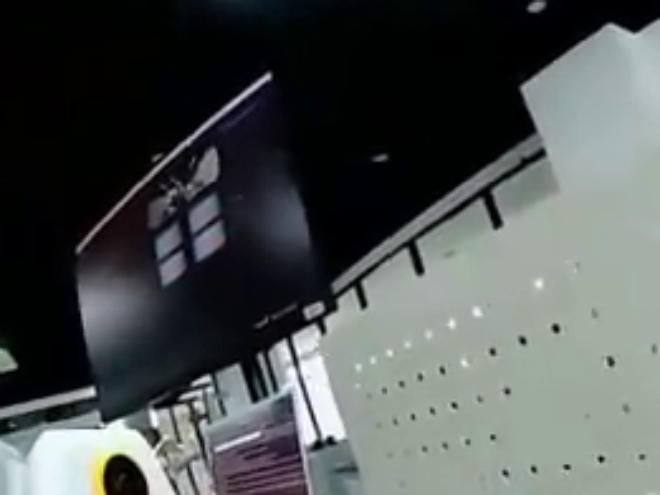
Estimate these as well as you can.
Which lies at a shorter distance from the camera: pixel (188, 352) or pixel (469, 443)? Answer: Pixel (469, 443).
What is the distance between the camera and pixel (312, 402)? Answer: 220.6 inches.
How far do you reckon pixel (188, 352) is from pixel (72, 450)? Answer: 26.0 inches.
